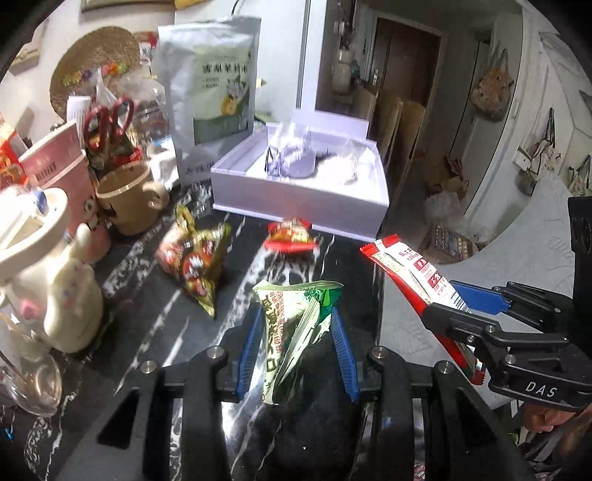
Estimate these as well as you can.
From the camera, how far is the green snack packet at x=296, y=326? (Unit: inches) It's roughly 3.9 in from the lens.
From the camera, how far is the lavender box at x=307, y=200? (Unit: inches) It's roughly 10.1 in from the lens.
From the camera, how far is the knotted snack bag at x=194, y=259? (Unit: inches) It's roughly 7.1 in from the lens.
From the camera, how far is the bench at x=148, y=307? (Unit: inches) It's roughly 7.4 in from the lens.
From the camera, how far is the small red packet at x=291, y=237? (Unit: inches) It's roughly 8.7 in from the lens.
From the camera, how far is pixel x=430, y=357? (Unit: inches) It's roughly 15.8 in from the lens.
